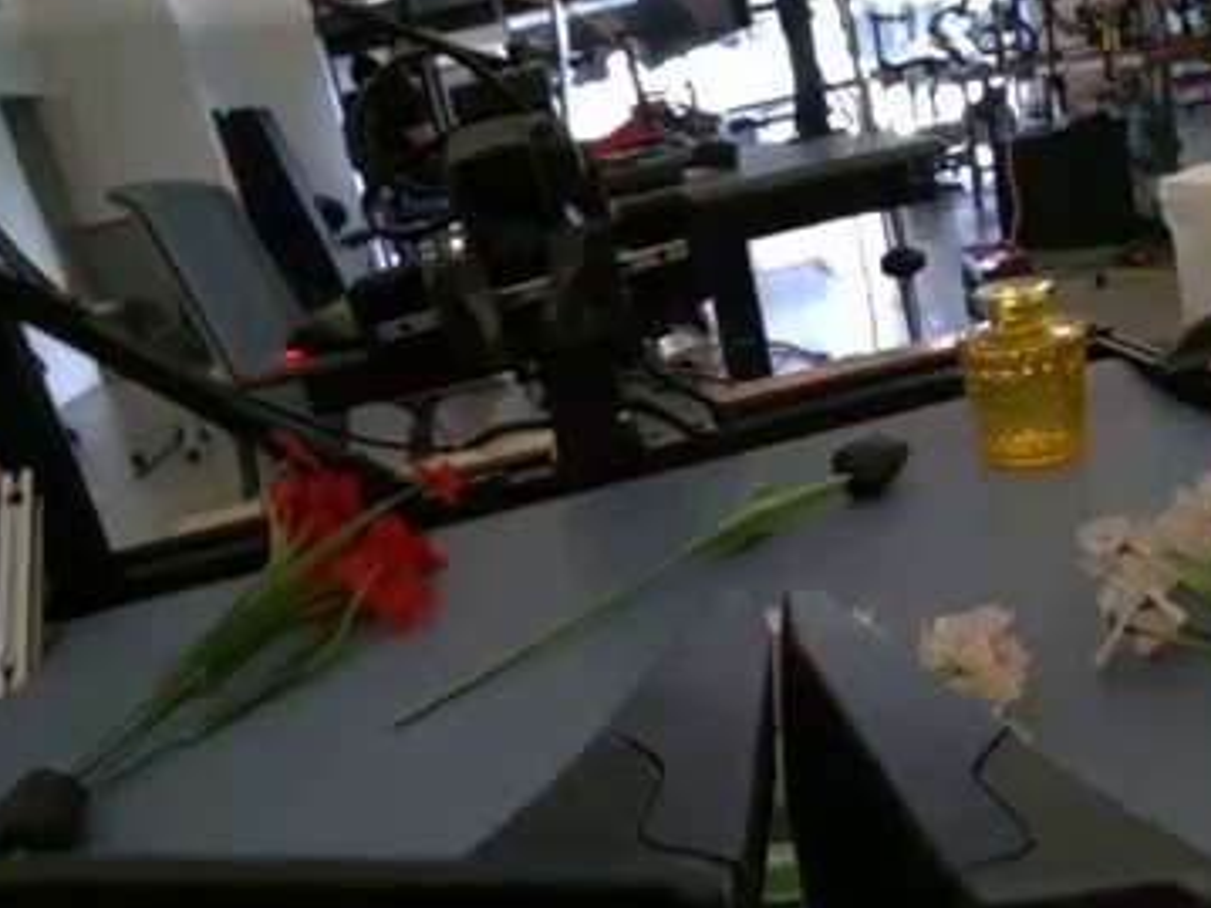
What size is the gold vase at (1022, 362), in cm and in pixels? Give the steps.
Actual size ≈ 10.7 cm
Edges: (1022, 281), (1022, 467)
Size in the image = 467 - 281 = 186 px
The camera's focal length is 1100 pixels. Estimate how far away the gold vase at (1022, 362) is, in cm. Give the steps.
Distance from the camera = focal length × actual size / size in the image = 1100 × 10.7 / 186 = 63.3 cm
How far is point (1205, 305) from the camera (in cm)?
300.0
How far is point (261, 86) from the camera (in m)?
4.73
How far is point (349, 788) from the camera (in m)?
0.46
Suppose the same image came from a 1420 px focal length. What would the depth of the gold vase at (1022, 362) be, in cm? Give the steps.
Distance from the camera = focal length × actual size / size in the image = 1420 × 10.7 / 186 = 81.7 cm
